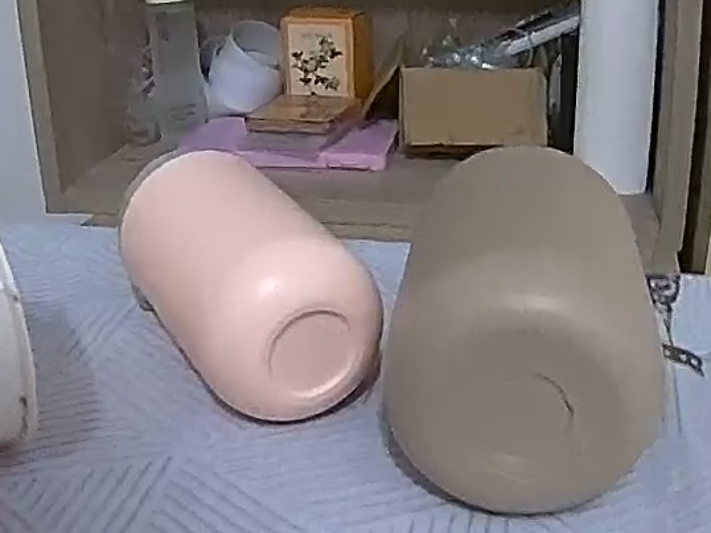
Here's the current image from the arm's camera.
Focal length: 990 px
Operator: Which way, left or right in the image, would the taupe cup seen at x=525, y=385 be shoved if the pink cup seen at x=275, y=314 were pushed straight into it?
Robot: Right
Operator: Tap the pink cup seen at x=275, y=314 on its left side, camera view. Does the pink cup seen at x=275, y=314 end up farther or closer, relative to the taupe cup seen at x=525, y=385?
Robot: Closer
